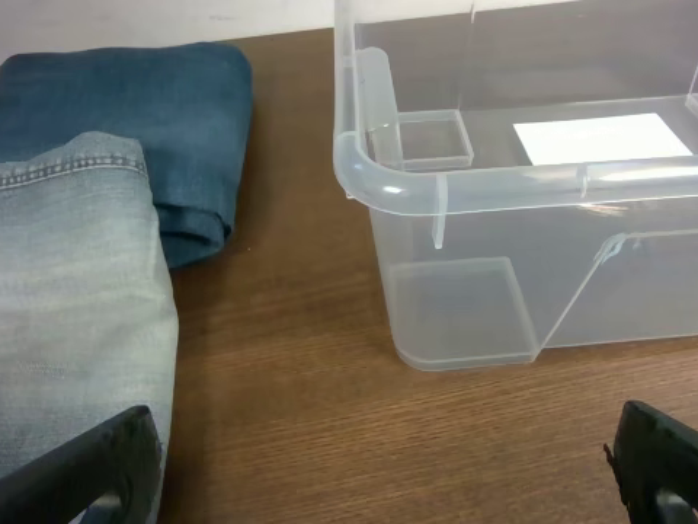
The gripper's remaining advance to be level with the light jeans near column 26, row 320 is 12 centimeters.
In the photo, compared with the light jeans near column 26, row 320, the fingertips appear lower.
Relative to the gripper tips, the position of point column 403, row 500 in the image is lower.
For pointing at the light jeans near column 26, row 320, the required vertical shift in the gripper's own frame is down.
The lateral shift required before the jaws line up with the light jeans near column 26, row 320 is 18 centimeters left.
